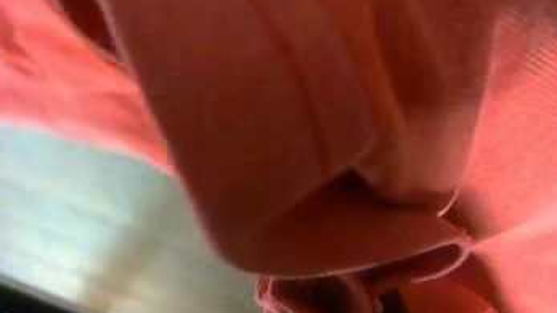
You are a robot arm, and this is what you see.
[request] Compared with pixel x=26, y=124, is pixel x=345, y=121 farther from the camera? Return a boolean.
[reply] false
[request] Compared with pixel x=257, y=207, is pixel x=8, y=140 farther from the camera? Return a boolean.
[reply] true
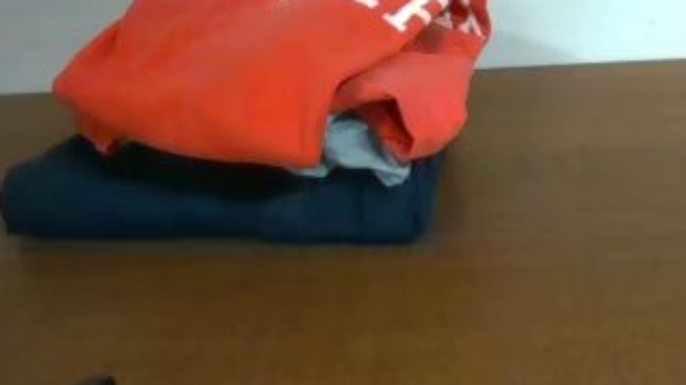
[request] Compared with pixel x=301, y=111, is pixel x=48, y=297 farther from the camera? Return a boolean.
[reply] true
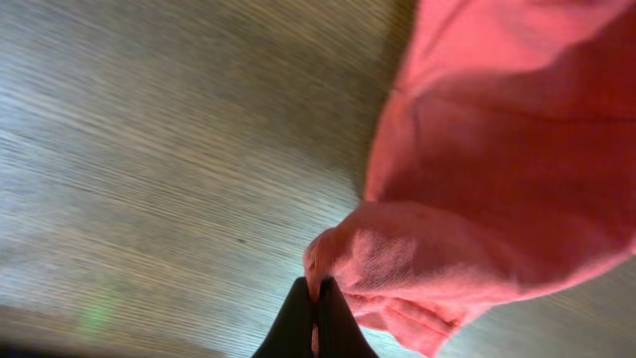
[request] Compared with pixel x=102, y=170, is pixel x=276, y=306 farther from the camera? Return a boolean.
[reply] true
